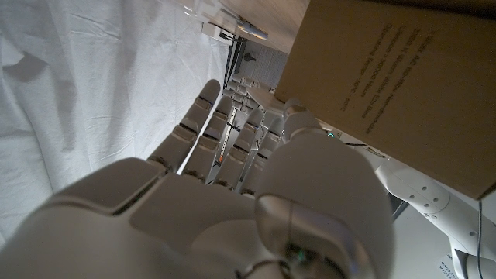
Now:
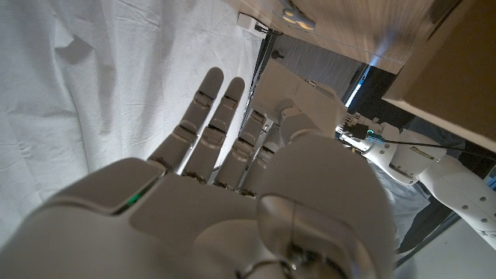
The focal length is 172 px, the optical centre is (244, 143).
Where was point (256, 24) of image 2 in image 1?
[221, 32]
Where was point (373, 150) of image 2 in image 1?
hidden
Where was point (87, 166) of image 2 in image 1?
[51, 186]
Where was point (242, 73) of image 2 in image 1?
[213, 78]
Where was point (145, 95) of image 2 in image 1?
[110, 108]
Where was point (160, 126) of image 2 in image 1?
[130, 137]
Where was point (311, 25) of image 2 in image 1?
[264, 35]
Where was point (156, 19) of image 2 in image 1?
[116, 31]
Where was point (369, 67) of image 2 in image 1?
hidden
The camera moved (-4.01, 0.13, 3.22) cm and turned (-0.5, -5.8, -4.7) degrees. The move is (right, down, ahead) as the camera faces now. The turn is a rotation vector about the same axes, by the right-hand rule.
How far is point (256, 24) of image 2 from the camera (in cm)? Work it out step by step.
Match in image 1: (221, 32)
Lens distortion: small, but non-square pixels can throw off triangulation
Estimated depth ≈ 73.6 cm
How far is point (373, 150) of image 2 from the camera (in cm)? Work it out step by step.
Match in image 1: hidden, so can't triangulate
Estimated depth ≈ 33.5 cm
